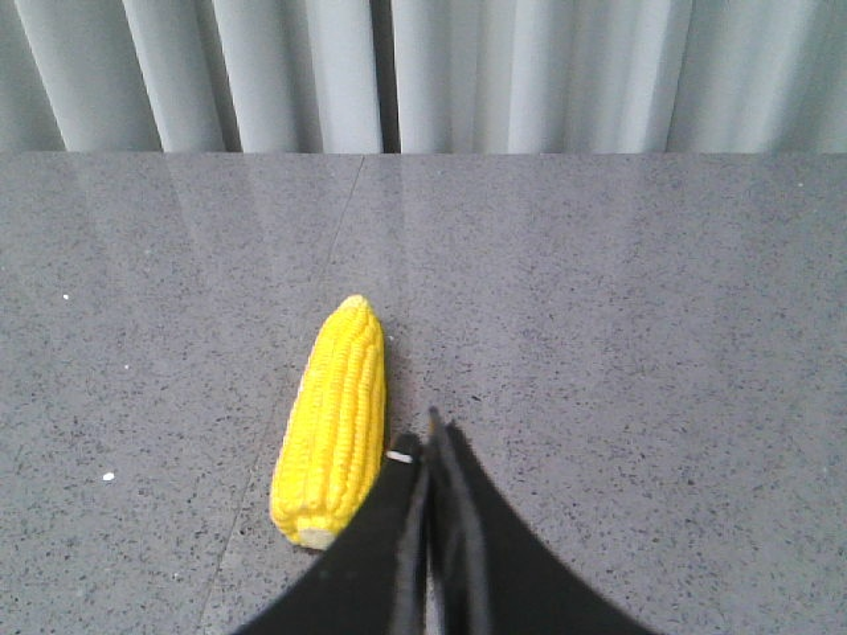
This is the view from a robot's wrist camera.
width across the corn at (331, 455): 49 mm.
the corn at (331, 455) depth from viewpoint: 313 mm.
